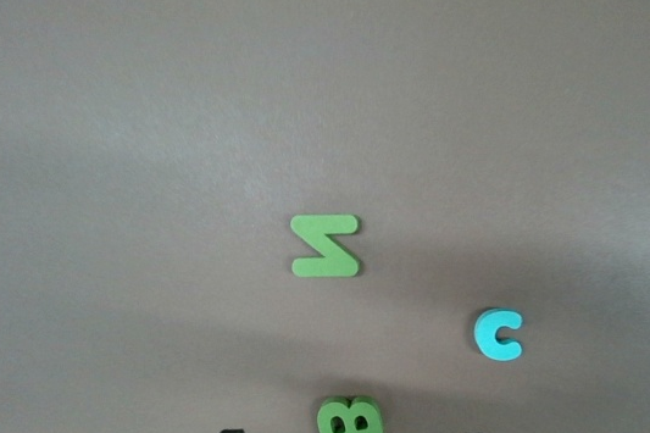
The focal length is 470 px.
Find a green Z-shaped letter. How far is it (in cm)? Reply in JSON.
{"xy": [315, 231], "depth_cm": 22.5}
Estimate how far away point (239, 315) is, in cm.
23.8
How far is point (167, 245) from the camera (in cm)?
23.4
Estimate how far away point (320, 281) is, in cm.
23.5
